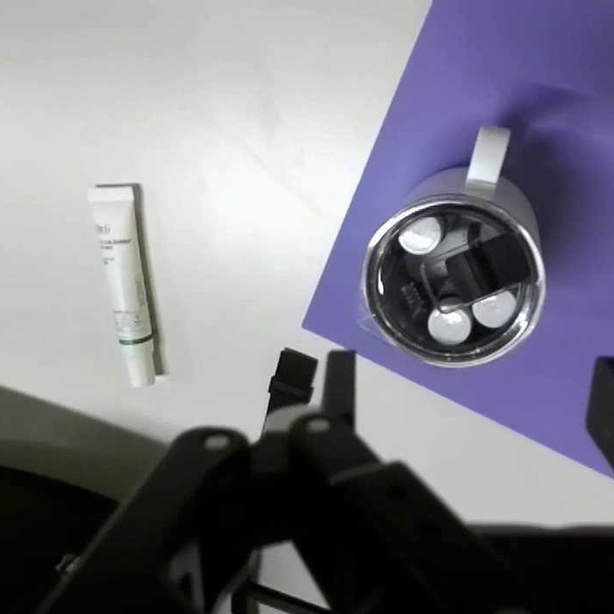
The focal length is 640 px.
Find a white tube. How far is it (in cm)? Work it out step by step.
Pixel: (108, 198)
Edge pixels: (109, 186), (140, 386)
Apparent span = sqrt((140 - 109)^2 + (386 - 186)^2) = 202 px
Physical span ≈ 14.2 cm
Distance = focal length * physical span / apparent span = 640 * 14.2 / 202 = 45.0 cm
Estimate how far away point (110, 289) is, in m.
0.440
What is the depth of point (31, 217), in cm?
45.4
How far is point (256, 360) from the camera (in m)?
0.455
